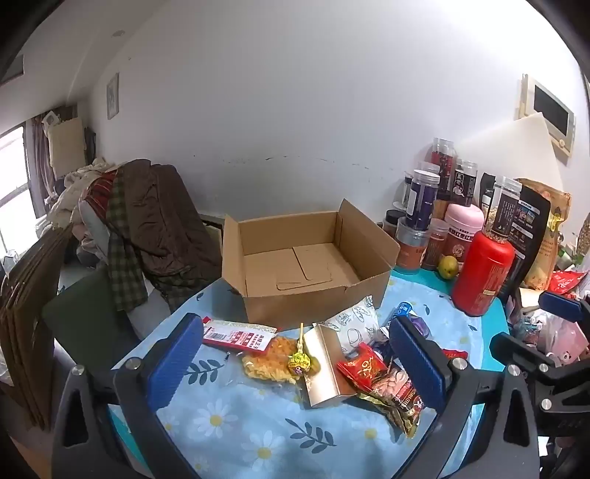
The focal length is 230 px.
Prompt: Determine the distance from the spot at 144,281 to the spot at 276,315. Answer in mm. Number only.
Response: 624

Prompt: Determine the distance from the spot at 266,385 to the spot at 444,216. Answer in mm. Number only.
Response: 543

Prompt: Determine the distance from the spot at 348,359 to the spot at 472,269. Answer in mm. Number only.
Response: 287

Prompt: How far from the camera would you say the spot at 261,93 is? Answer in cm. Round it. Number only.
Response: 64

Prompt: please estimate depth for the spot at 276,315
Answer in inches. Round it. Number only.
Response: 13

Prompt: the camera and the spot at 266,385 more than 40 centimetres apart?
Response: no

